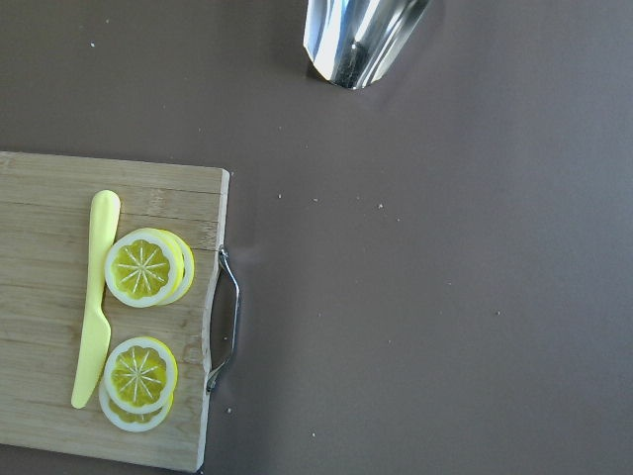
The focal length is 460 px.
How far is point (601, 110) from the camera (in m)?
0.35
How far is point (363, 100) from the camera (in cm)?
36.4
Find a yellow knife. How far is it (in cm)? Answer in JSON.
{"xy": [95, 298], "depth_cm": 35.7}
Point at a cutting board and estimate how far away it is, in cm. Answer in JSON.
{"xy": [59, 208], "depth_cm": 36.8}
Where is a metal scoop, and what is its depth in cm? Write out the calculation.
Location: (361, 34)
Edge pixels: (303, 45), (404, 45)
Span in pixels = 404 − 303 = 101 px
Physical span ≈ 7.6 cm
Depth = focal length × physical span / span in pixels = 460 × 7.6 / 101 = 34.6 cm
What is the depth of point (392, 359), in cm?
35.8
